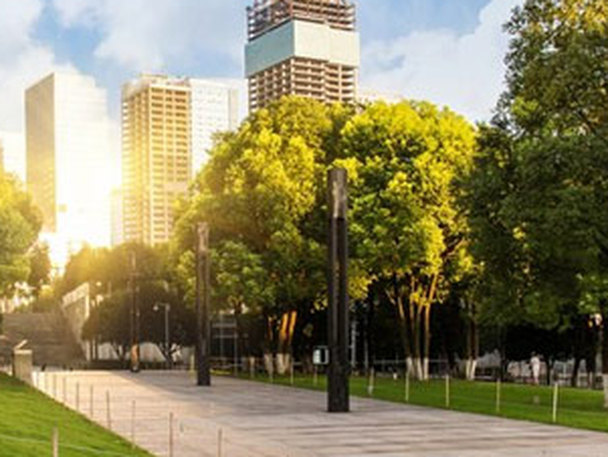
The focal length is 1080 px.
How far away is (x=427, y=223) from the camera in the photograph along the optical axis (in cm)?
5064

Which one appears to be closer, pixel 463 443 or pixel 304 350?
pixel 463 443

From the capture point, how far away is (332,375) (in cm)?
3667

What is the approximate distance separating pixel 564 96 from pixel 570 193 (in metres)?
4.26

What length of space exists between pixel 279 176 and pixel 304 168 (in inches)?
62.0

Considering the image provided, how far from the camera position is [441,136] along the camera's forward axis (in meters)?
55.2

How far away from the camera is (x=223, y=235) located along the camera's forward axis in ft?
193

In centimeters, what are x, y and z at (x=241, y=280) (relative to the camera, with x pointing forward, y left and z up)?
(5449, 317, -259)

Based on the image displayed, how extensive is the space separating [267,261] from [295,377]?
379 inches

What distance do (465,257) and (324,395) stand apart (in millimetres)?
12365

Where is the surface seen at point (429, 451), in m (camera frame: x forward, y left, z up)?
(25.72, -2.85, -5.15)

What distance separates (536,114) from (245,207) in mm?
21548

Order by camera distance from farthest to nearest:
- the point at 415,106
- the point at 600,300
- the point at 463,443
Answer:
the point at 415,106 → the point at 600,300 → the point at 463,443

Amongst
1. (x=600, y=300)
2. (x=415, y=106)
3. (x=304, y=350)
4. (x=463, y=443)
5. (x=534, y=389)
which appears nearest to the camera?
(x=463, y=443)

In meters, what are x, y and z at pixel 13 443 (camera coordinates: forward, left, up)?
(19.66, 5.37, -3.99)

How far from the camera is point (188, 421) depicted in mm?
32237

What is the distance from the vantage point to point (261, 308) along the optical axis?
203 feet

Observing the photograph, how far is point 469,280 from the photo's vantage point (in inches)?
2183

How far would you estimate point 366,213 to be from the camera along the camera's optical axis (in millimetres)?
51469

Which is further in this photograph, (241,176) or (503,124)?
(241,176)

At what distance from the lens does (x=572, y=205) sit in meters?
34.9

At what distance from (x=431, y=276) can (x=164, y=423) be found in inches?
1037
